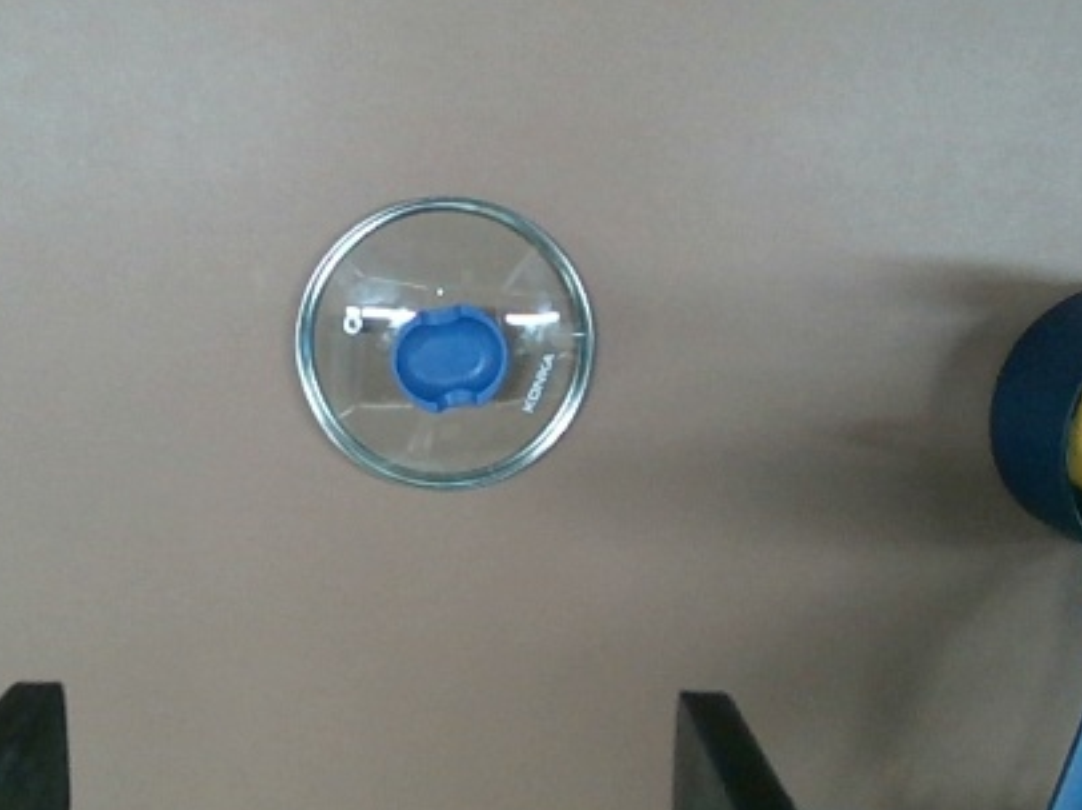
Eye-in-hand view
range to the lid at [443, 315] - 22.2 inches
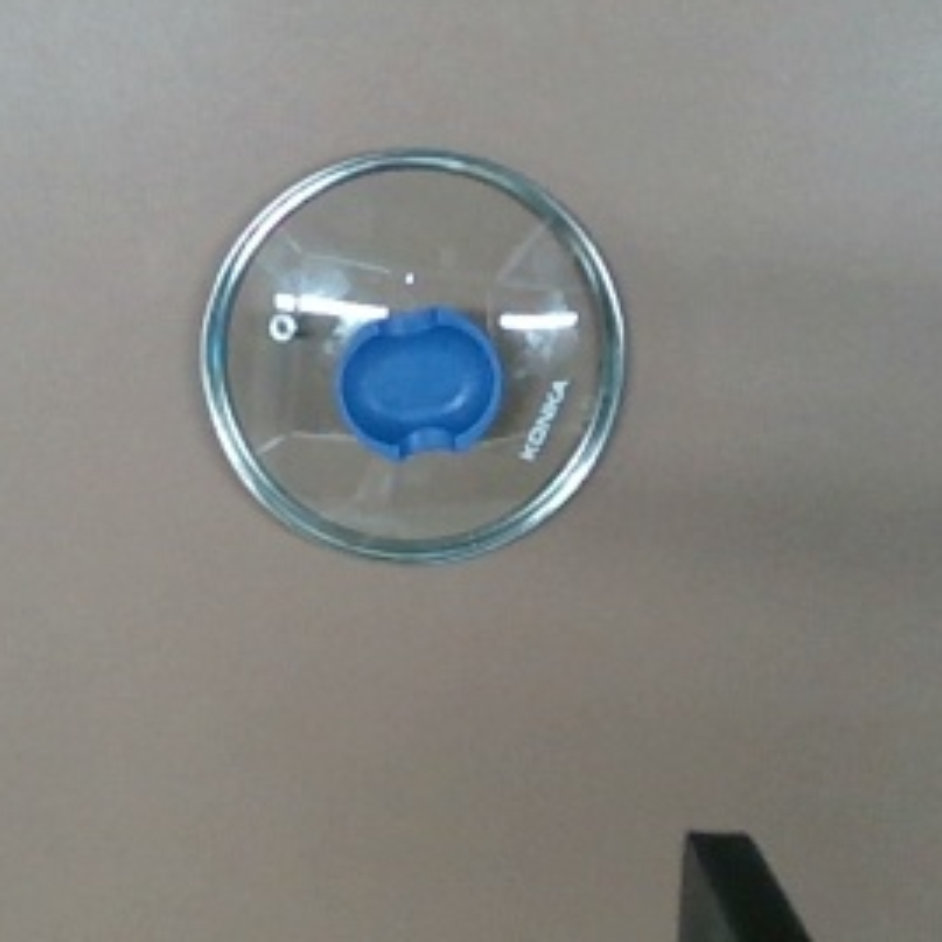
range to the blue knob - 20.4 inches
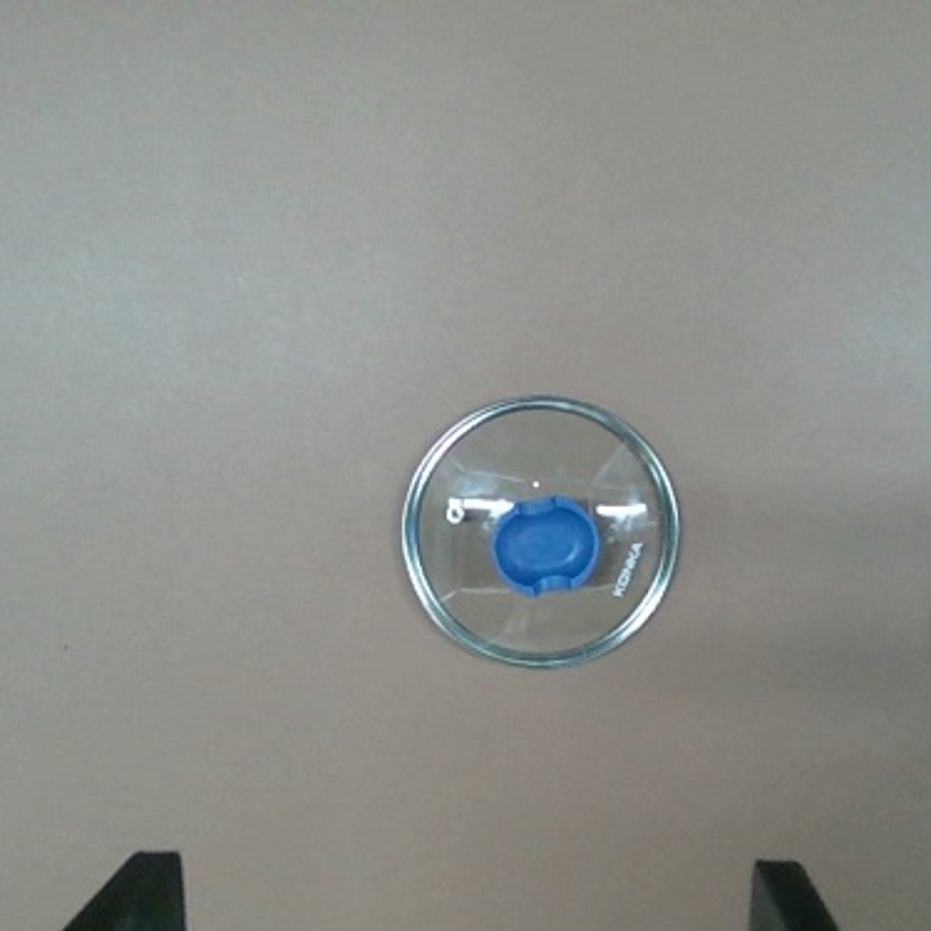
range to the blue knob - 22.2 inches
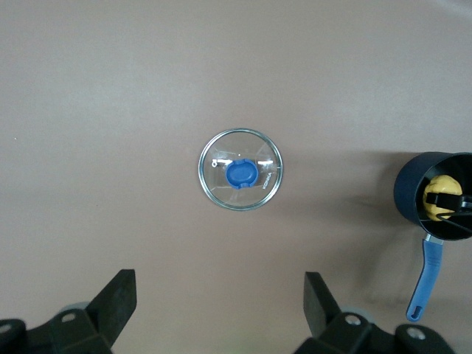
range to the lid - 21.7 inches
